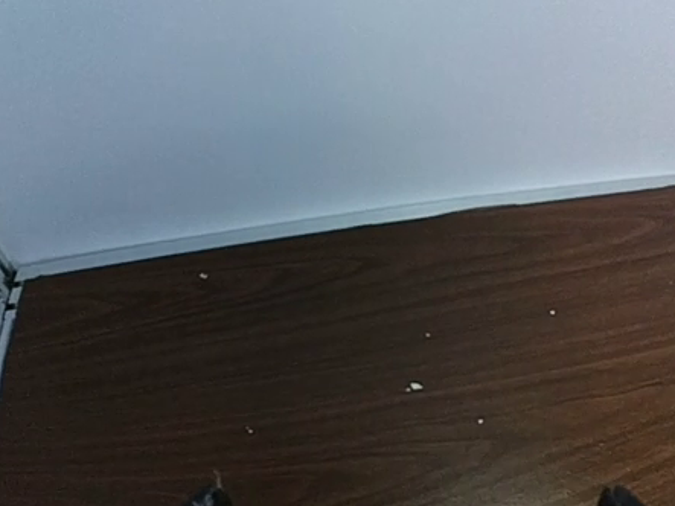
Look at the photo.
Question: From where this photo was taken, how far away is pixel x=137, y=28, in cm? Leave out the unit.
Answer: 34.8

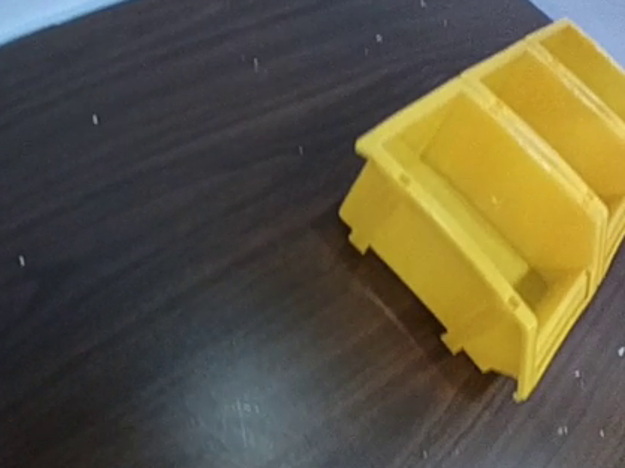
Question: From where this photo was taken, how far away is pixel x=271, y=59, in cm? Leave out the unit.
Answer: 41.7

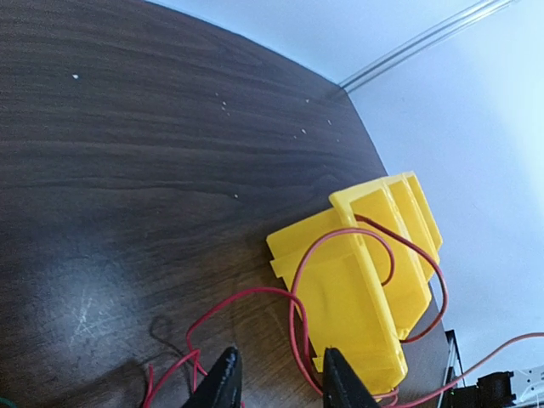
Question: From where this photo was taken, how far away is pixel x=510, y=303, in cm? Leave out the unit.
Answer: 52.6

